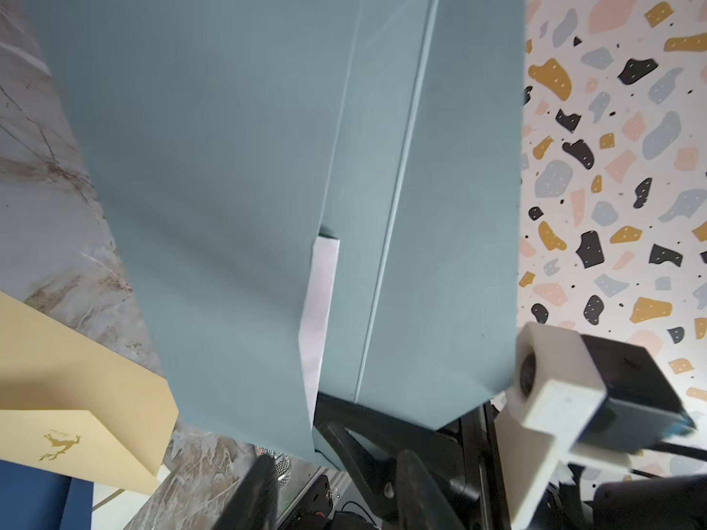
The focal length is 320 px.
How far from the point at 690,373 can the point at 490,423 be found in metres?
0.597

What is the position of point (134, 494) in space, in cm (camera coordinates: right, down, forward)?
(-23.6, 23.1, 32.5)

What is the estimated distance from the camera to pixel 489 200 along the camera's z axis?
9.4 centimetres

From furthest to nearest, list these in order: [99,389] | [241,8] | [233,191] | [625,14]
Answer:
1. [625,14]
2. [99,389]
3. [233,191]
4. [241,8]

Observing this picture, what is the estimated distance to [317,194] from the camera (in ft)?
0.322

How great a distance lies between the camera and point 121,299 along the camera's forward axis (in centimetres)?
34.6

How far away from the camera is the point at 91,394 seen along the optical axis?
30.8 centimetres

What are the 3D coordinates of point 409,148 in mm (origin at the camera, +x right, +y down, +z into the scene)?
(15, -29, 90)

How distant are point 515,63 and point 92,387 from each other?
1.350ft

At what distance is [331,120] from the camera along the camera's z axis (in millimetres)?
86

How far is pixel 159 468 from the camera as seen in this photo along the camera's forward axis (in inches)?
13.34

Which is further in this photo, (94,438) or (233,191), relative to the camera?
(94,438)

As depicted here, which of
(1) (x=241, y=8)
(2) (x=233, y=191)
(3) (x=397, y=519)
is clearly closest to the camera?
(1) (x=241, y=8)

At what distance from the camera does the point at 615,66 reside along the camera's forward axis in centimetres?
52.8

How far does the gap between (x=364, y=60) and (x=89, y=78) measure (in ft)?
0.253

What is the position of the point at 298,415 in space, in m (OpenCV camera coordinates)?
(-0.030, 0.075, 0.166)

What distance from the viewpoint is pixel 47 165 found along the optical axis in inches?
12.13

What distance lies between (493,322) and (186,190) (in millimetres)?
112

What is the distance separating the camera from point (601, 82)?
53.7 centimetres

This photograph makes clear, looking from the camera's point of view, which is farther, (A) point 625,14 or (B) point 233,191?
(A) point 625,14

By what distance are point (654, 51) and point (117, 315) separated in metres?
0.787

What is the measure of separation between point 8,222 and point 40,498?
22.9cm

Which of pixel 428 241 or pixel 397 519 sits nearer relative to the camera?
pixel 428 241
